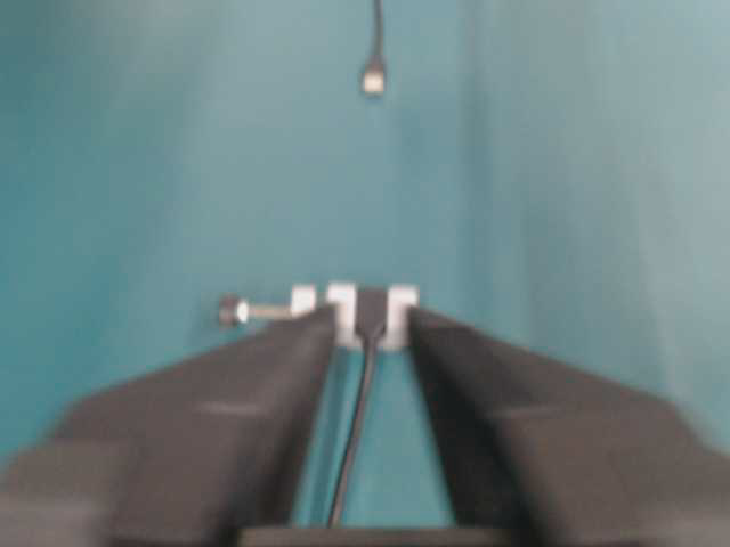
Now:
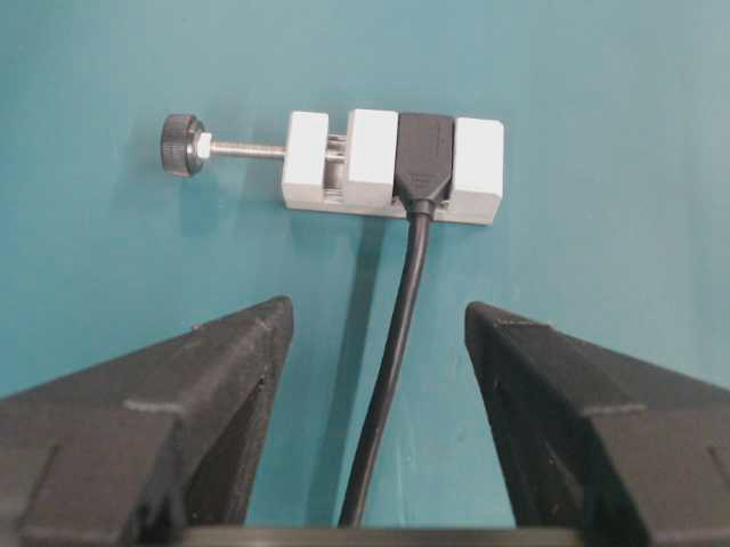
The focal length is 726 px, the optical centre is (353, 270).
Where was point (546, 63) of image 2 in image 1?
[446, 254]
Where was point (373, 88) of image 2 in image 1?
[341, 271]
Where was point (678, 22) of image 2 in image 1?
[526, 227]
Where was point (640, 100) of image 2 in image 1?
[503, 275]
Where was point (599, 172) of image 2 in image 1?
[478, 318]
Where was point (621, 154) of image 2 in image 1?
[491, 307]
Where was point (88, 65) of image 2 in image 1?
[168, 262]
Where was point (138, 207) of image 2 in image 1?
[201, 346]
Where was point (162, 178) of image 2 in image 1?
[215, 328]
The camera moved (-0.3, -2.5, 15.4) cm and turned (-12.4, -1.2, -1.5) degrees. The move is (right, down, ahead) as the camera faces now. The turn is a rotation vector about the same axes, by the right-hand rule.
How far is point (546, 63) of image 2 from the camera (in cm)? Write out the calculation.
Same point in image 1: (446, 254)
Lens distortion: small
Without the rotation = (446, 254) rotated by (12.4, 1.2, 1.5) degrees = (467, 96)
Parallax in x = 467 - 546 = -79 px
Pixels from centre = 467 - 353 = 114 px
Depth = (focal length · move right - pixels from centre · move ahead) / parallax = (726 · (-0.3) - 114 · 15.4) / (-79) = (-217.8 - 1755.6) / (-79) = -1973.4 / (-79) = 25.0 cm
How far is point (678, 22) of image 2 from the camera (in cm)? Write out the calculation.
Same point in image 1: (526, 227)
Lens distortion: small
Without the rotation = (526, 227) rotated by (12.4, 1.2, 1.5) degrees = (552, 69)
Parallax in x = 552 - 678 = -126 px
Pixels from centre = 552 - 353 = 199 px
Depth = (focal length · move right - pixels from centre · move ahead) / parallax = (726 · (-0.3) - 199 · 15.4) / (-126) = (-217.8 - 3064.6) / (-126) = -3282.4 / (-126) = 26.1 cm
